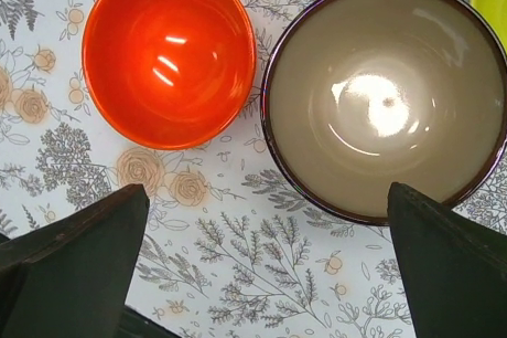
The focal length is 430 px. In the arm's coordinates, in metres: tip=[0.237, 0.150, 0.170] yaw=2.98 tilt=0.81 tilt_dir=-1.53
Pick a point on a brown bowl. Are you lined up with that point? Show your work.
Brown bowl: at (388, 85)
Spot straight below the gripper: (294, 168)
Gap right in the image ≈ 0.045 m
Gap up in the image ≈ 0.040 m
Image right, in the arm's axes = (cos(yaw), sin(yaw)) = (cos(2.98), sin(2.98)) = (-0.987, 0.161)
Image up, in the arm's axes = (-sin(yaw), cos(yaw)) = (-0.161, -0.987)
Move = gap right * image right + gap up * image up = 0.045 * (-0.987, 0.161) + 0.040 * (-0.161, -0.987) = (-0.051, -0.032) m
Goal = tip + move = (0.237, 0.150) + (-0.051, -0.032) = (0.186, 0.118) m
Distance to move = sqrt((-0.051)^2 + (-0.032)^2) = 0.060 m
Lined up (within 0.02 m)? 0.060 >= 0.02, so no
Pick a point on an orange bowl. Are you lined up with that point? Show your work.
Orange bowl: at (168, 50)
Spot straight below the gripper: (294, 168)
Gap right in the image ≈ -0.095 m
Gap up in the image ≈ 0.065 m
Image right, in the arm's axes = (cos(yaw), sin(yaw)) = (cos(2.98), sin(2.98)) = (-0.987, 0.161)
Image up, in the arm's axes = (-sin(yaw), cos(yaw)) = (-0.161, -0.987)
Move = gap right * image right + gap up * image up = -0.095 * (-0.987, 0.161) + 0.065 * (-0.161, -0.987) = (0.083, -0.079) m
Goal = tip + move = (0.237, 0.150) + (0.083, -0.079) = (0.320, 0.071) m
Distance to move = sqrt(0.083^2 + (-0.079)^2) = 0.115 m
Lined up (within 0.02 m)? 0.115 >= 0.02, so no
